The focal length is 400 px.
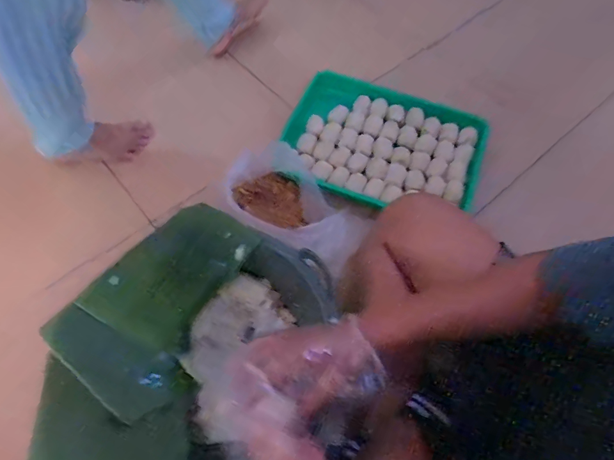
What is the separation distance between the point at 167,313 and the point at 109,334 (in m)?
0.084

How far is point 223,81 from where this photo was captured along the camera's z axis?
1079mm

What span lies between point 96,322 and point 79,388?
0.086m

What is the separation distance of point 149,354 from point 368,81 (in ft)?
2.293

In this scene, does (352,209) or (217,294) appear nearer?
(217,294)

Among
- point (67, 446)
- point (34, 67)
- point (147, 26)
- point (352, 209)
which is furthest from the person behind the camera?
point (147, 26)

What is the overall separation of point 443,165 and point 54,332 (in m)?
0.728

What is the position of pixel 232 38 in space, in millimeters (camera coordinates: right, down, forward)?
(-177, -457, 941)

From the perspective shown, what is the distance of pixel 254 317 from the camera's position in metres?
0.658

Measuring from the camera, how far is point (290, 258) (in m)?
0.661

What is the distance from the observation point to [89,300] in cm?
55.1

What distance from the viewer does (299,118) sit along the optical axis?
83.2 centimetres

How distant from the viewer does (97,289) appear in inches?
22.01

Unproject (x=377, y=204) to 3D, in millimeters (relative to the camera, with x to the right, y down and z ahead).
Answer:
(136, -50, 768)

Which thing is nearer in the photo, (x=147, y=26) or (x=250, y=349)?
(x=250, y=349)

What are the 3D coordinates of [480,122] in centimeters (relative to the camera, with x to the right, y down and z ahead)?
(37.4, -23.1, 85.3)

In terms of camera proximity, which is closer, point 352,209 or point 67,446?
point 67,446

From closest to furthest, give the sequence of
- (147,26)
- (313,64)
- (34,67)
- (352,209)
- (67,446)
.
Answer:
(67,446)
(34,67)
(352,209)
(313,64)
(147,26)

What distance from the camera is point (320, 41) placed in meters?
0.843

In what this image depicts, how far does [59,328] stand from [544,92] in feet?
2.789

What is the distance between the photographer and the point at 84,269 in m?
0.879

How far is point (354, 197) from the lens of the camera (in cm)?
77.4

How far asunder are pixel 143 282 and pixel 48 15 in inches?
15.33
